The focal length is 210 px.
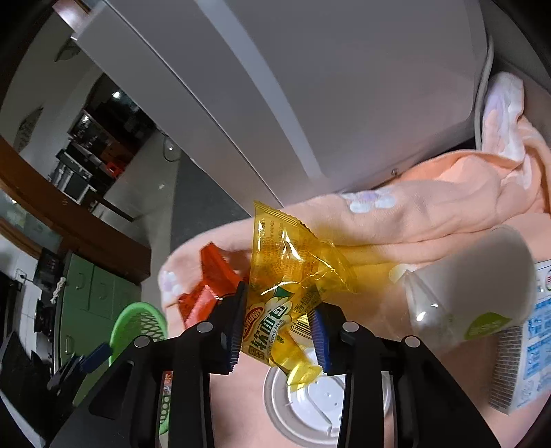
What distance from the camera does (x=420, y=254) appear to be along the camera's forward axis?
0.465 feet

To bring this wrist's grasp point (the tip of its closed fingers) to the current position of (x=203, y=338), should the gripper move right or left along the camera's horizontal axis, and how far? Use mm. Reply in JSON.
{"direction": "left", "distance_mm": 28}

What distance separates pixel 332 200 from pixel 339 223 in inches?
0.82

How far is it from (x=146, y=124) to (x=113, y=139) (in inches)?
43.58

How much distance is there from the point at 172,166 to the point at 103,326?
2072 mm

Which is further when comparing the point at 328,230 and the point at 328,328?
the point at 328,230

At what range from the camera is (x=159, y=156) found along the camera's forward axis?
2.962 metres

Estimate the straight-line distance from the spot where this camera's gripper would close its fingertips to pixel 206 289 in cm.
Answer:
6.1

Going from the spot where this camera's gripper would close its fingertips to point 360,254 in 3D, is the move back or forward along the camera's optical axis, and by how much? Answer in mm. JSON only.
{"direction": "forward", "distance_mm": 33}

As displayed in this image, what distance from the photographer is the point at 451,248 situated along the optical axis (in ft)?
0.416

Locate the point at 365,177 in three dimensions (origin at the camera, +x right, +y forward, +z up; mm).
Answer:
(77, 166, 49)

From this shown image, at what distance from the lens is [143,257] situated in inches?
62.68

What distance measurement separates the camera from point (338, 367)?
0.064m

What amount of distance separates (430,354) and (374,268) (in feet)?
0.379

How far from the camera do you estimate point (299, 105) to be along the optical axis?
0.346 feet

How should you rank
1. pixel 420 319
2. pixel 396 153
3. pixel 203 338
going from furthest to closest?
pixel 396 153 → pixel 420 319 → pixel 203 338

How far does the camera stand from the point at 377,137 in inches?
5.29

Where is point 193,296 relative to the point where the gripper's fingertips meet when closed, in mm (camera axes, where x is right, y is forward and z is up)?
(-71, 36, -16)

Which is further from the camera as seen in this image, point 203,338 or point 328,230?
point 328,230

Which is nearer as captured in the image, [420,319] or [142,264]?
[420,319]

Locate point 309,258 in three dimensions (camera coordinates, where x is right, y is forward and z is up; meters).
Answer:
(0.019, 0.116, -0.013)

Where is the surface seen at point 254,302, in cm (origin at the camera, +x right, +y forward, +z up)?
(-1.2, 11.4, -3.8)

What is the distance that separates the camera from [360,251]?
0.531ft

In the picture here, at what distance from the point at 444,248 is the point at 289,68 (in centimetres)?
16.7

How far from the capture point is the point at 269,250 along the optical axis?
0.120 metres

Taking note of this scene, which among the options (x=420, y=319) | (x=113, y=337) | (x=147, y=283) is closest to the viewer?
(x=420, y=319)

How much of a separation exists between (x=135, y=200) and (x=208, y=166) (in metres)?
3.174
